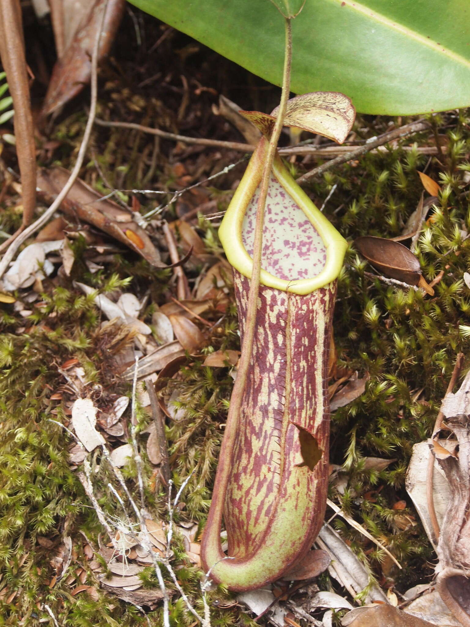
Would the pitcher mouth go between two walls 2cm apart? no
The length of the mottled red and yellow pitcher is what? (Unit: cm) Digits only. 15.8
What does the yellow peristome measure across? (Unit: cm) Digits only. 5.0
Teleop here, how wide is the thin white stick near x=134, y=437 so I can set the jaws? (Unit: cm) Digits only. 0.2
